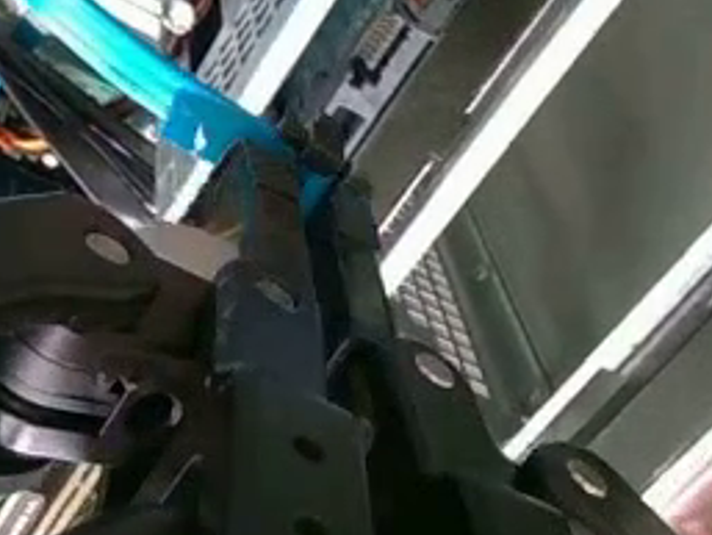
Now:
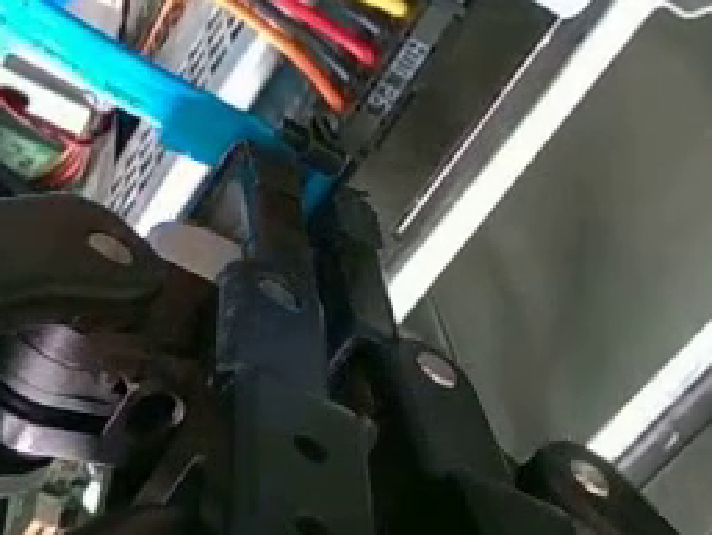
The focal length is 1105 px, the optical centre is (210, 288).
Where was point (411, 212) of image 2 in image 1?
[476, 96]
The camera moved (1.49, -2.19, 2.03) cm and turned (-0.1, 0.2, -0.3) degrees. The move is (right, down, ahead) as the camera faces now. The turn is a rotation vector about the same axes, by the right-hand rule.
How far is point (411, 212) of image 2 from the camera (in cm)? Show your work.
In image 1: (476, 96)
Lens distortion: small
Without the rotation = (476, 96) rotated by (0.1, -0.2, 0.3) degrees = (473, 96)
Disparity in y = 96 - 212 = -116 px
Pixels from centre = 96 - 288 = -192 px
Depth = (focal length * move down - pixels from centre * move ahead) / disparity = (1105 * (-2.19) - (-192) * 2.03) / (-116) = (-2419.95 - (-389.76)) / (-116) = -2030.19 / (-116) = 17.5 cm
